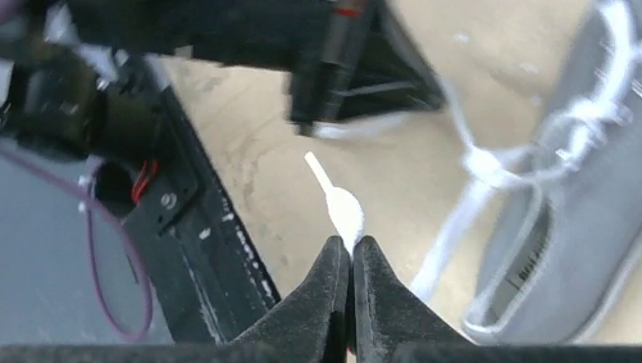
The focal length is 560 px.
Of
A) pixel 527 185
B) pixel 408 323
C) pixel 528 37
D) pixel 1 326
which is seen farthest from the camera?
pixel 1 326

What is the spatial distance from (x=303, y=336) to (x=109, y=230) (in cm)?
53.2

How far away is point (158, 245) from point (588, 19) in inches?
15.65

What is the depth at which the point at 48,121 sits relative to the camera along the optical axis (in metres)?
0.439

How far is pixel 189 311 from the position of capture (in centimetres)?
47.6

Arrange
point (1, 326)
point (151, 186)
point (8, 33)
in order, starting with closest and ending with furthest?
1. point (8, 33)
2. point (151, 186)
3. point (1, 326)

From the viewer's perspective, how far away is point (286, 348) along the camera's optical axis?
7.7 centimetres

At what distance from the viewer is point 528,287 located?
0.838 ft

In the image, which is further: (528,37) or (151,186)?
(151,186)

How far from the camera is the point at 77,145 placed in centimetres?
46.6

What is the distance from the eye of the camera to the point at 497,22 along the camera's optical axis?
1.159 ft

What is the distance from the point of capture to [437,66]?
14.81 inches

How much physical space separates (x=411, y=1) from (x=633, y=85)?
190mm

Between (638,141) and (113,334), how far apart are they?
0.473 m

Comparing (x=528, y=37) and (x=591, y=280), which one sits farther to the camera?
(x=528, y=37)

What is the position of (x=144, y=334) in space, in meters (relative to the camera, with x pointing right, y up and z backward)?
(-0.157, -0.136, -0.505)

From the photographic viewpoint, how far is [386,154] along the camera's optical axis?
389mm

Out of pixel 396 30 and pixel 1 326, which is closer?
pixel 396 30

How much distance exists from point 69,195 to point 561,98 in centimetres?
53.2

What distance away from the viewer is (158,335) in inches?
19.47

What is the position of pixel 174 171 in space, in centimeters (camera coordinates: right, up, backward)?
(-13.3, 0.9, -51.8)

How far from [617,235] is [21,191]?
0.672 m

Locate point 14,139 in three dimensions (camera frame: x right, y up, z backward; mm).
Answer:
(-229, 32, -431)
